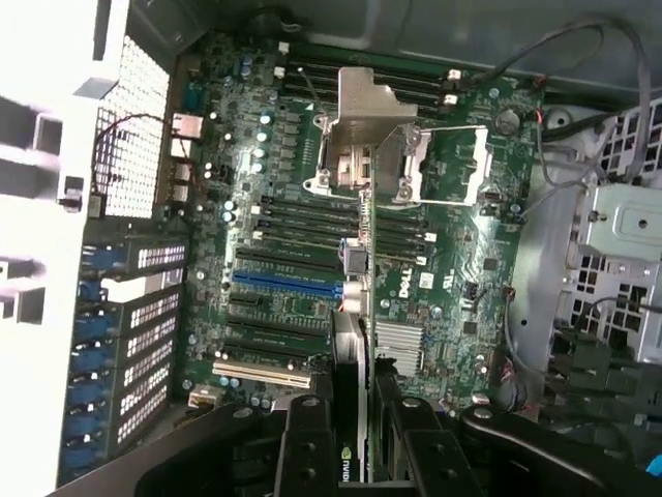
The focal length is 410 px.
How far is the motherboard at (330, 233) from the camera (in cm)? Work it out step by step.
True size ≈ 29.5 cm
Endpoints: (178, 215), (515, 256)
Size in pixels = √((515 − 178)² + (256 − 215)²) = 339 px
Depth = focal length × true size ÷ size in pixels = 410 × 29.5 ÷ 339 = 35.7 cm
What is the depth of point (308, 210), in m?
0.353
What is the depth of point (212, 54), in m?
0.348
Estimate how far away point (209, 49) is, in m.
0.348
